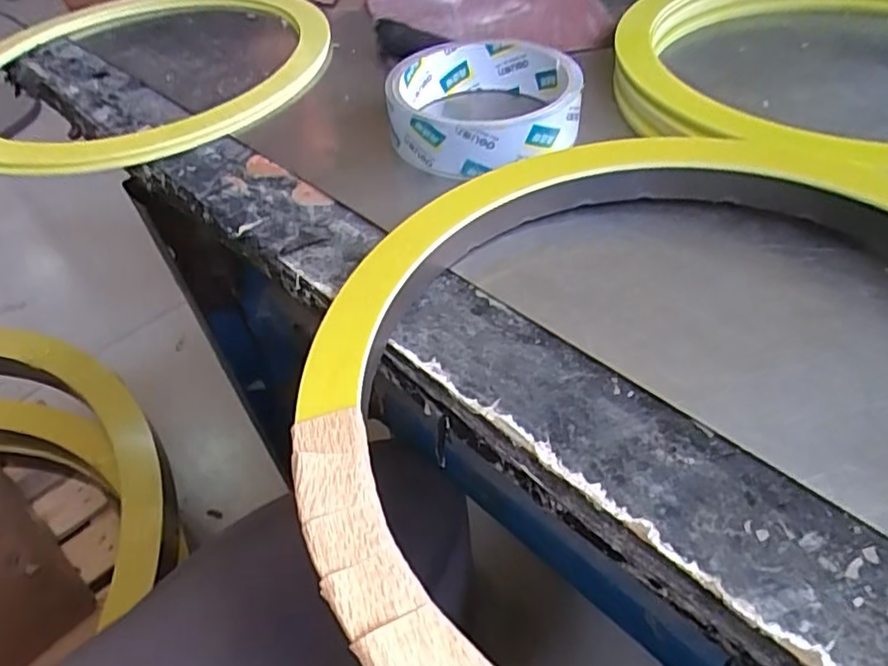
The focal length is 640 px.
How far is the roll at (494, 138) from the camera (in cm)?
29.8
